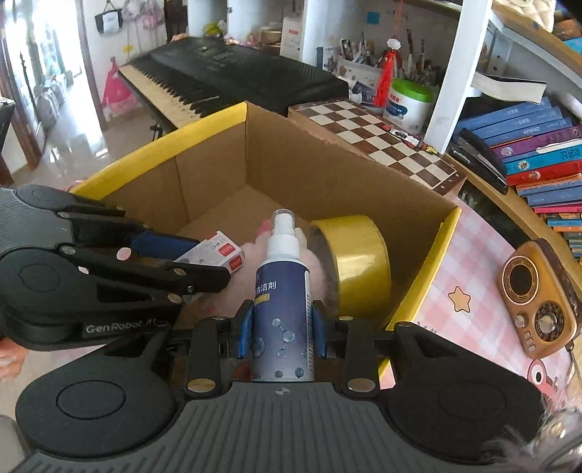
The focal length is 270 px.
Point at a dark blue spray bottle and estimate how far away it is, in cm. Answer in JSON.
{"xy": [282, 313], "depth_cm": 12.3}
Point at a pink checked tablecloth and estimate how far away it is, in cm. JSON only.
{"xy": [473, 262], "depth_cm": 29.9}
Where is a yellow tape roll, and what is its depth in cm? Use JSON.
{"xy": [358, 262], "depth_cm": 19.0}
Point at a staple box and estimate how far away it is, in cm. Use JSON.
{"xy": [215, 253], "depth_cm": 18.9}
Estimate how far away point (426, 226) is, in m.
0.20
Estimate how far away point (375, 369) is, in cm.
6.1
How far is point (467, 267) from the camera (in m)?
0.29
